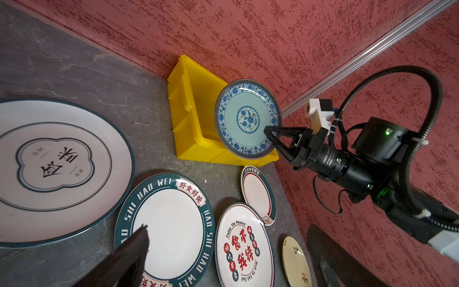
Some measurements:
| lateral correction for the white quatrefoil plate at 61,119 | Left |
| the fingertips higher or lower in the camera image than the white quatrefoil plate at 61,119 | Lower |
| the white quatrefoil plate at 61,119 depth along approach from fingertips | 16.8cm |
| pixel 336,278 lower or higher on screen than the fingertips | Lower |
